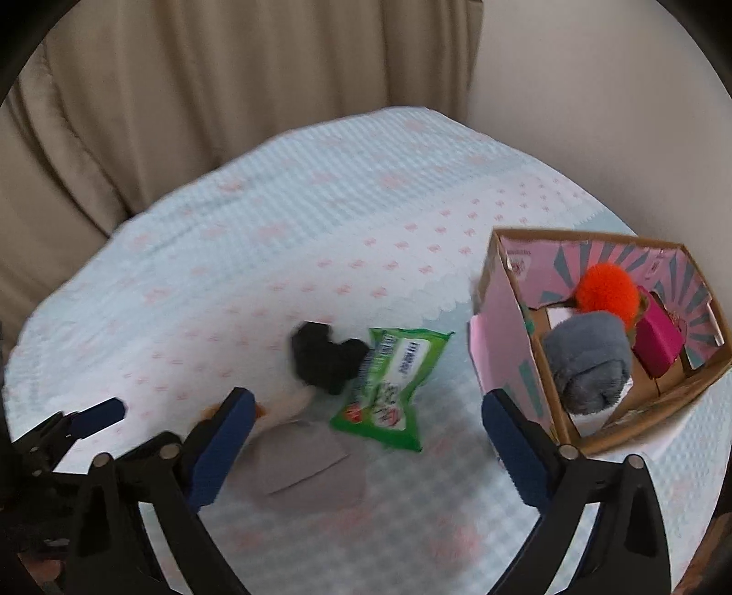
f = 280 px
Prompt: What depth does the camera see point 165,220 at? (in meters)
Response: 0.377 m

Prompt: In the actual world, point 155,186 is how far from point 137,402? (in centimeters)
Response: 48.9 cm

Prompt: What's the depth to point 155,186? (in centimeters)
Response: 45.1 cm

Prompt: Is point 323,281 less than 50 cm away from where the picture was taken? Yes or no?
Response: Yes

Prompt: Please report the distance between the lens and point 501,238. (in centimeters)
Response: 19.1 cm

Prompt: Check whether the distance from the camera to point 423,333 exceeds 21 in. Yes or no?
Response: No

